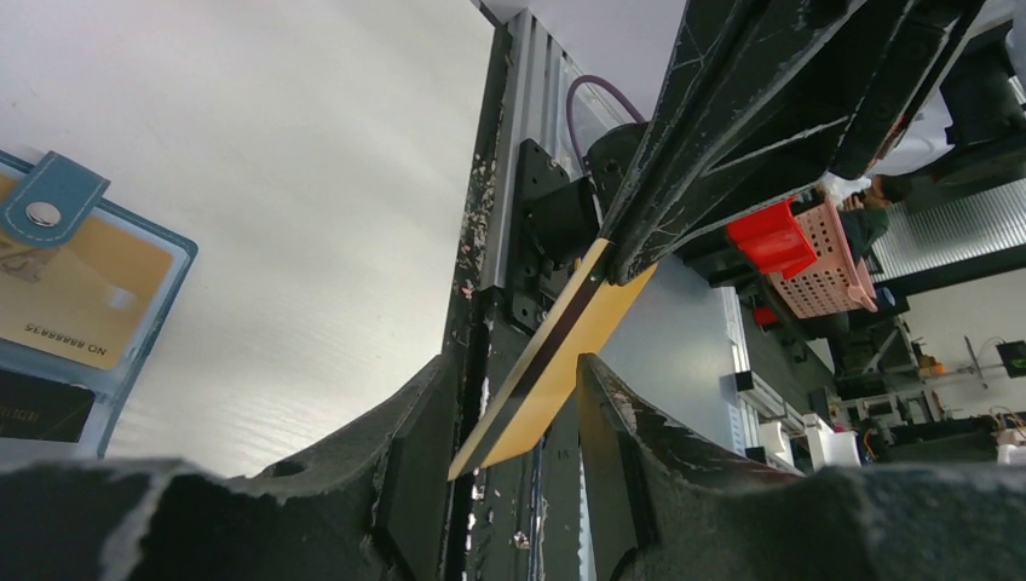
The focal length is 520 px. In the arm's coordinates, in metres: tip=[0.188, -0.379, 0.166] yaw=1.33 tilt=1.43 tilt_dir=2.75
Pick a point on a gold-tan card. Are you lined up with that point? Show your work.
Gold-tan card: at (80, 287)
Spot straight below the gripper: (269, 441)
Gap right in the image ≈ -0.090 m
Gap up in the image ≈ 0.043 m
Image right, in the arm's axes = (cos(yaw), sin(yaw)) = (cos(1.33), sin(1.33)) = (0.238, 0.971)
Image up, in the arm's axes = (-sin(yaw), cos(yaw)) = (-0.971, 0.238)
Move = gap right * image right + gap up * image up = -0.090 * (0.238, 0.971) + 0.043 * (-0.971, 0.238) = (-0.063, -0.077) m
Goal = tip + move = (0.188, -0.379) + (-0.063, -0.077) = (0.125, -0.456) m
Distance to move = sqrt((-0.063)^2 + (-0.077)^2) = 0.099 m
Lined up (within 0.02 m)? 0.099 >= 0.02, so no
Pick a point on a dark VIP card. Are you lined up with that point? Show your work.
Dark VIP card: at (44, 406)
Spot straight below the gripper: (269, 441)
Gap right in the image ≈ -0.087 m
Gap up in the image ≈ -0.003 m
Image right, in the arm's axes = (cos(yaw), sin(yaw)) = (cos(1.33), sin(1.33)) = (0.238, 0.971)
Image up, in the arm's axes = (-sin(yaw), cos(yaw)) = (-0.971, 0.238)
Move = gap right * image right + gap up * image up = -0.087 * (0.238, 0.971) + (-0.003) * (-0.971, 0.238) = (-0.018, -0.085) m
Goal = tip + move = (0.188, -0.379) + (-0.018, -0.085) = (0.170, -0.464) m
Distance to move = sqrt((-0.018)^2 + (-0.085)^2) = 0.087 m
Lined up (within 0.02 m)? 0.087 >= 0.02, so no
